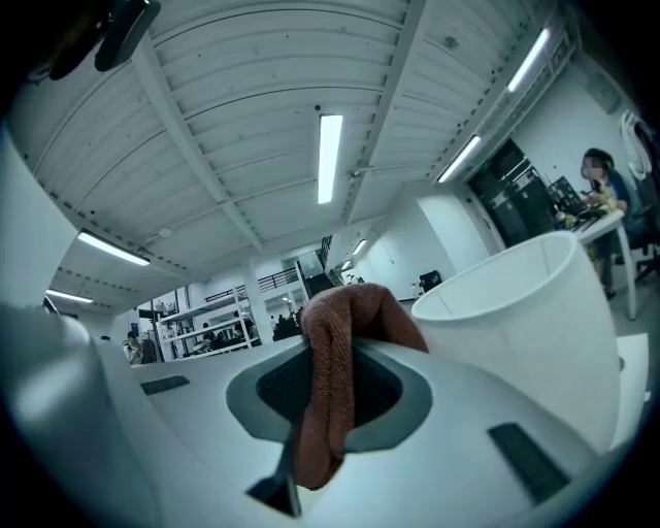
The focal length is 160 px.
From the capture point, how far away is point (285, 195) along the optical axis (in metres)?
2.304

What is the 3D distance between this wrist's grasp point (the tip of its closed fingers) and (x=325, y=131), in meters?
1.584

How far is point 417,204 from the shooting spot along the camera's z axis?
115.46 inches

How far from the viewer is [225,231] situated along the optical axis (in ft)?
8.049

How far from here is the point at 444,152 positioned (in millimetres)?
2398

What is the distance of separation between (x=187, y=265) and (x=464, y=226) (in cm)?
627.3

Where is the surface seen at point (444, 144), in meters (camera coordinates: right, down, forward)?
(2.227, -2.243, 2.205)

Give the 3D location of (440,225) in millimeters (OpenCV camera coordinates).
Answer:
(2268, -711, 2777)

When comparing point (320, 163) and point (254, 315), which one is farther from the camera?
point (254, 315)

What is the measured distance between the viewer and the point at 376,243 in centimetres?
478.7

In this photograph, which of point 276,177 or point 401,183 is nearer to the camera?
point 276,177

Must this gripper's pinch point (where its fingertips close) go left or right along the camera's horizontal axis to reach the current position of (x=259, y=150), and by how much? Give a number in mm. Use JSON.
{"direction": "left", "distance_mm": 794}

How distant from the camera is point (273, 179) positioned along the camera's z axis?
6.340 feet

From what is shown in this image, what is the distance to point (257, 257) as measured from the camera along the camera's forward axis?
10.593 ft

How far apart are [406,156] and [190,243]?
420.1 centimetres

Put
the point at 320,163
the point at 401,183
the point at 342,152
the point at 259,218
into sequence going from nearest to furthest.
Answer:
the point at 320,163 < the point at 342,152 < the point at 259,218 < the point at 401,183

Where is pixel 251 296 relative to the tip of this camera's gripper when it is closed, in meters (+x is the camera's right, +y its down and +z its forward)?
(-1.573, 0.676, 2.745)

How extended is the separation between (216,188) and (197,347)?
9.400 ft

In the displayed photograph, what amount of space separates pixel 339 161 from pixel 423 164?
1934mm

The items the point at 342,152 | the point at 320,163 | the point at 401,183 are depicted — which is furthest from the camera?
the point at 401,183

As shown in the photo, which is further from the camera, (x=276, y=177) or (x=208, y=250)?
(x=208, y=250)

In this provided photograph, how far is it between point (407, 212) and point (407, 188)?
0.554m

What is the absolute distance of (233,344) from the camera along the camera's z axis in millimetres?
2323

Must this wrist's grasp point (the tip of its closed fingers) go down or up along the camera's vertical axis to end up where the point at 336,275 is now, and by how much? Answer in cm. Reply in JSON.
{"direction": "down", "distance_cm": 52.3}

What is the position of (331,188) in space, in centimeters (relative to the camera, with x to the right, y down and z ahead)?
(1.1, -92.4, 190.1)

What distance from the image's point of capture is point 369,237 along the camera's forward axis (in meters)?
4.847

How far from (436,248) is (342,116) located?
2.875m
